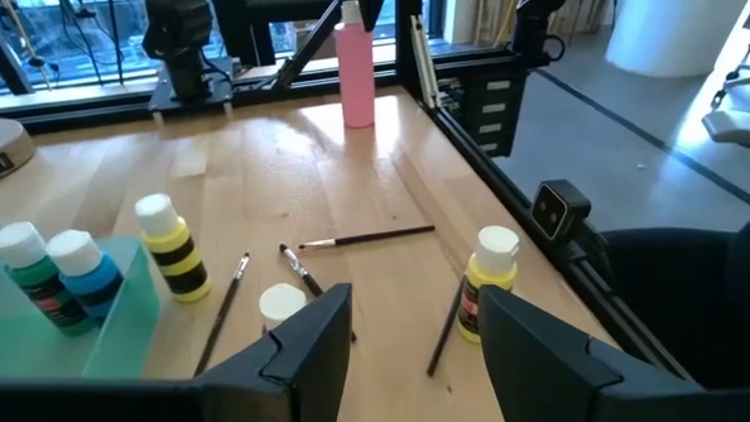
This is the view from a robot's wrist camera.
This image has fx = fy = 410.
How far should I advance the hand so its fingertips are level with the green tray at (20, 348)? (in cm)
18
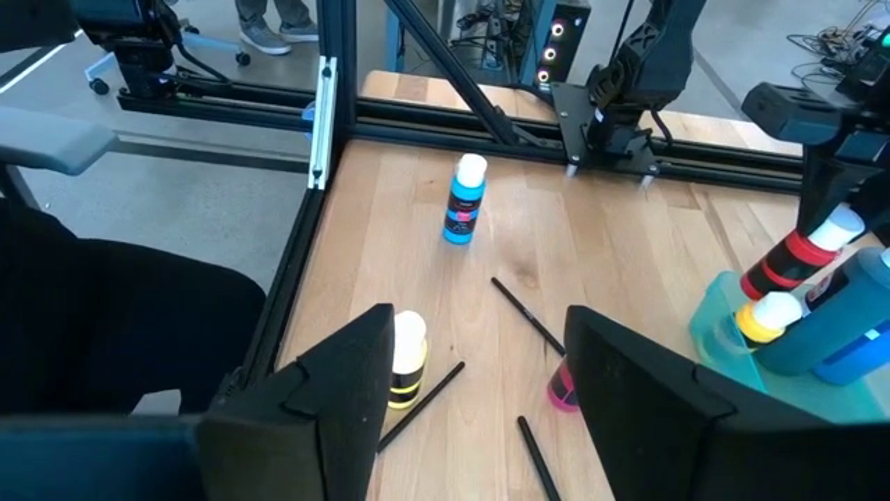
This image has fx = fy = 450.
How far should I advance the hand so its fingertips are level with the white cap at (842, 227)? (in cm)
21
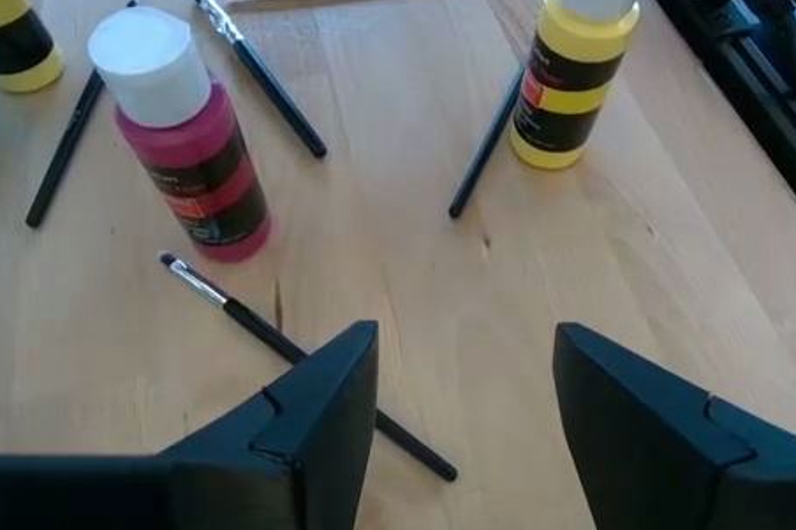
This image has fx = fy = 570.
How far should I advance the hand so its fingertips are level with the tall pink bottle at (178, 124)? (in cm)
7
